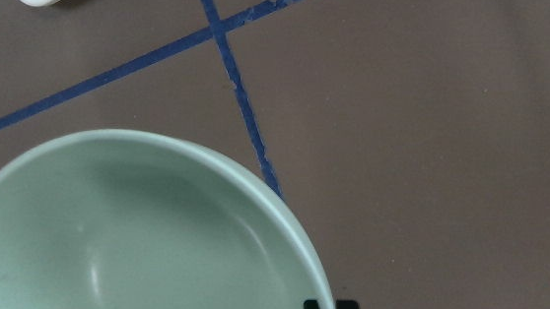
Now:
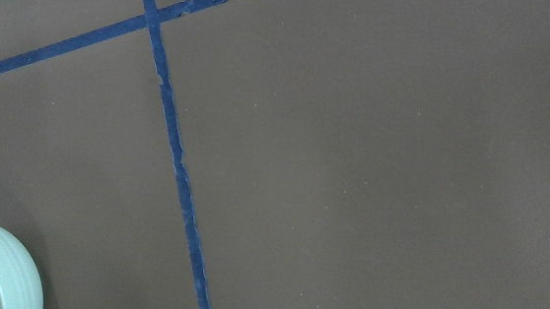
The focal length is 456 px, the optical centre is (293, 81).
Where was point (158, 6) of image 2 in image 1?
[221, 17]
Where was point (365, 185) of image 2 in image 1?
[440, 160]
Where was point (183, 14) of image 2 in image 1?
[247, 22]
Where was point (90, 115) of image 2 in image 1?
[172, 124]
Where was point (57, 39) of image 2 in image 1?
[129, 59]
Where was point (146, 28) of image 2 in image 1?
[212, 38]
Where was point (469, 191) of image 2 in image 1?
[538, 154]
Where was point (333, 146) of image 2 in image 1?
[406, 128]
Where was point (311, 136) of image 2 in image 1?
[384, 121]
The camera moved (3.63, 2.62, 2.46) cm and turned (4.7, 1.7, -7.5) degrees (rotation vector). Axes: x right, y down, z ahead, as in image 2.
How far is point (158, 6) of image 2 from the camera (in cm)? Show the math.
Match in image 1: (221, 17)
Lens distortion: small
With the camera's turn undone = (221, 17) rotated by (-4.7, -1.7, 7.5) degrees = (214, 45)
Shift in x = 214 - 158 = 56 px
Pixels from centre = 214 - 293 = -79 px
Depth = (focal length * move right - pixels from centre * move ahead) / shift = (456 * 3.63 - (-79) * 2.46) / 56 = (1655.28 - (-194.34)) / 56 = 1849.62 / 56 = 33.0 cm
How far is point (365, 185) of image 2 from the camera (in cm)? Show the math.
Match in image 1: (440, 160)
Lens distortion: small
With the camera's turn undone = (440, 160) rotated by (-4.7, -1.7, 7.5) degrees = (414, 216)
Shift in x = 414 - 365 = 49 px
Pixels from centre = 414 - 293 = 121 px
Depth = (focal length * move right - pixels from centre * move ahead) / shift = (456 * 3.63 - 121 * 2.46) / 49 = (1655.28 - 297.66) / 49 = 1357.62 / 49 = 27.7 cm
